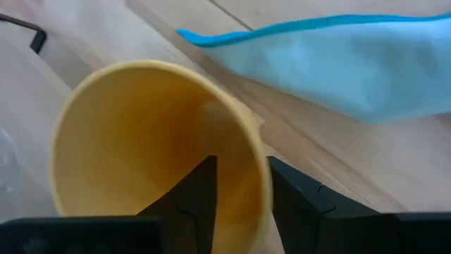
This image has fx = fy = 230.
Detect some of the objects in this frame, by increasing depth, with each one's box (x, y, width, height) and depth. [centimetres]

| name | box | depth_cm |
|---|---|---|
| light blue cloth | [178, 14, 273, 109] | 13.4 |
| black metal object | [0, 13, 47, 41] | 22.4 |

